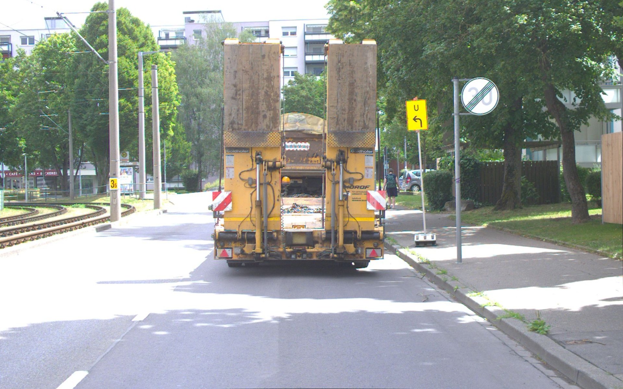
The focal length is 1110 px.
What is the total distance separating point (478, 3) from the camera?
75.9ft

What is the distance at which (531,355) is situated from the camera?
378 inches

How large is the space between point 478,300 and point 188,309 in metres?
3.41

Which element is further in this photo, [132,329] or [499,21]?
[499,21]

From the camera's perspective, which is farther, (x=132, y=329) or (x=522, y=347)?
(x=132, y=329)

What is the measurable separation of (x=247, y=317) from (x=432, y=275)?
5.93 metres

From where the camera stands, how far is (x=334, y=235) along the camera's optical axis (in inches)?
634

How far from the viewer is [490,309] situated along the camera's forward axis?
40.0 feet

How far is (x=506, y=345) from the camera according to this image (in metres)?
10.1

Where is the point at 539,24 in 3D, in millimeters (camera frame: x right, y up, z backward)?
(4698, 3373, -22705)

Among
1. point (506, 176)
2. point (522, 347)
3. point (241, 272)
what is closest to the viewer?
point (522, 347)

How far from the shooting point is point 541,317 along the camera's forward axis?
10947 mm

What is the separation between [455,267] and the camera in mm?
17416

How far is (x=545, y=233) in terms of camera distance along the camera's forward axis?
78.2ft

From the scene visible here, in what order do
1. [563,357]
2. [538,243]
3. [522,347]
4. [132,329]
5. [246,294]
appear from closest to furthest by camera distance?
[563,357] < [522,347] < [132,329] < [246,294] < [538,243]

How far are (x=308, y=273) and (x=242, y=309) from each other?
194 inches

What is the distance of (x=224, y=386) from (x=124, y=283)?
8.22 metres

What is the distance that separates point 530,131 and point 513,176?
600cm

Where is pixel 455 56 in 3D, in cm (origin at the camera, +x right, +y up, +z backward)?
(313, 286, -2384)

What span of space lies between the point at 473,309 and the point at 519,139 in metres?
21.5

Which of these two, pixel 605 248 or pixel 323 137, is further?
pixel 323 137

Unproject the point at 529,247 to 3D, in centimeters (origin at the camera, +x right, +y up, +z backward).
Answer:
(413, -106, -2092)

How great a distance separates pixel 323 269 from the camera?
720 inches
